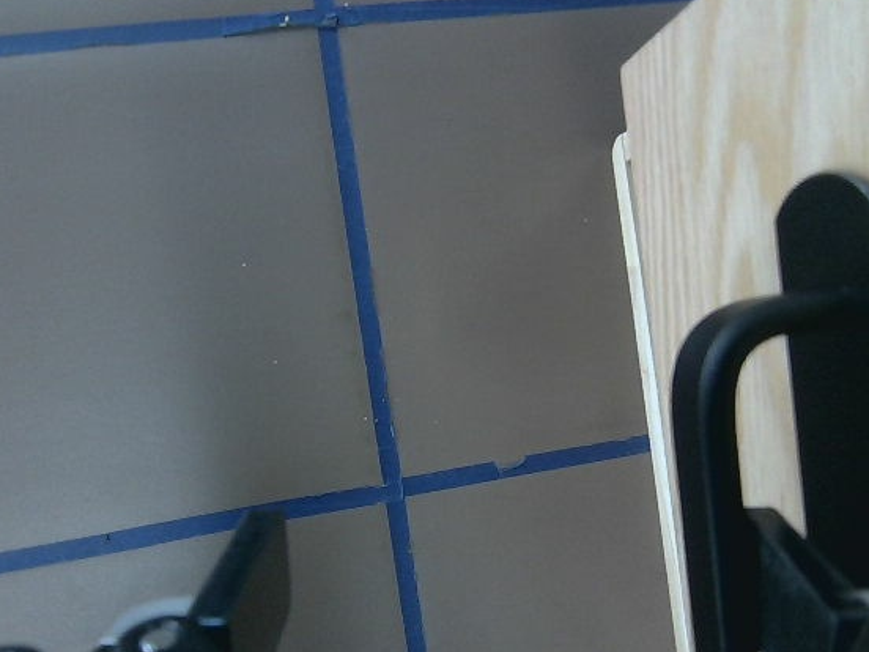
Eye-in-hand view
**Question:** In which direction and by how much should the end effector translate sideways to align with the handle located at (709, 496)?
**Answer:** 3.7 centimetres to the right.

